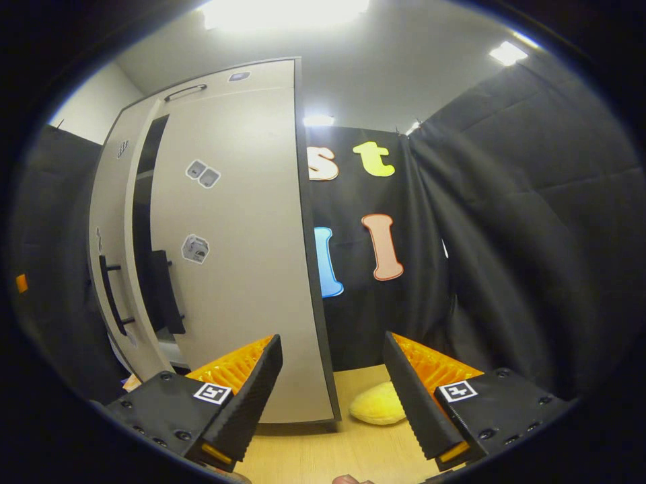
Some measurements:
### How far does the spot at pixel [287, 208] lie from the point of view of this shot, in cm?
28.1cm

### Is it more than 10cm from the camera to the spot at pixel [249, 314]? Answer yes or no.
yes

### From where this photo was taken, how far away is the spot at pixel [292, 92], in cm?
29.5cm

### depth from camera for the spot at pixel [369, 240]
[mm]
883mm

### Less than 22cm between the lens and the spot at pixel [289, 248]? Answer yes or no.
no

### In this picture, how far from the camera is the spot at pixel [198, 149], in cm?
24.6cm

